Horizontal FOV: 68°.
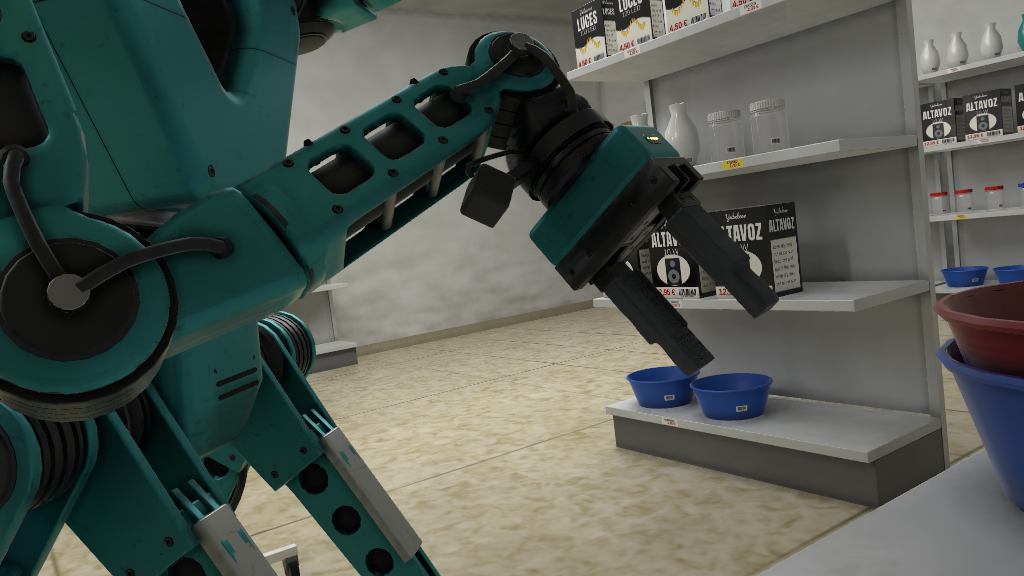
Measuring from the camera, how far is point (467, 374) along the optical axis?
463.7 cm

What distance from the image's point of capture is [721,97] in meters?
2.621

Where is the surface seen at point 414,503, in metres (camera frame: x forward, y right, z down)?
(2.452, -0.312, 0.690)

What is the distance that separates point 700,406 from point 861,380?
0.489 meters

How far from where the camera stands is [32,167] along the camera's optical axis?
1.098ft

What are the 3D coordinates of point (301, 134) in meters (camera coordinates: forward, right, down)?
(5.768, -1.586, -1.157)

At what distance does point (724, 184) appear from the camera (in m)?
2.663

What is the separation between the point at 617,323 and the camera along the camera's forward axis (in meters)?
6.069

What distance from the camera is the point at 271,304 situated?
392 millimetres

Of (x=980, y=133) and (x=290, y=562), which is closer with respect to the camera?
(x=290, y=562)

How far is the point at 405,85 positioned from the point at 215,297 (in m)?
6.178

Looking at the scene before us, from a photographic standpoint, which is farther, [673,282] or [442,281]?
[442,281]

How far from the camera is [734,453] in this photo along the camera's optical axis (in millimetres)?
2336

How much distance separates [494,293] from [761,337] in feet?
13.899

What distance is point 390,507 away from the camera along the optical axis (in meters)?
0.727

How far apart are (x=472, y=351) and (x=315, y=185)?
5.165 meters

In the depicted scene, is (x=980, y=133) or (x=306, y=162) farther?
(x=980, y=133)

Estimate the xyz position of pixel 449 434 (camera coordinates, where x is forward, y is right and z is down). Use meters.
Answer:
(3.264, -0.267, 0.625)

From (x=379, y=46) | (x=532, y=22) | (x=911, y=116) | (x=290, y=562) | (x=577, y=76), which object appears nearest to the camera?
(x=290, y=562)

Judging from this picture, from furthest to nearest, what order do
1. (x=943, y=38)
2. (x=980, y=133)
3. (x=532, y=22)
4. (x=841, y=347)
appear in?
(x=532, y=22) → (x=943, y=38) → (x=980, y=133) → (x=841, y=347)

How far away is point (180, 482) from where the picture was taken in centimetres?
55.3

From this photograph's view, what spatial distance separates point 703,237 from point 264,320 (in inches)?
19.38

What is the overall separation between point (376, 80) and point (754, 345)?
172.31 inches
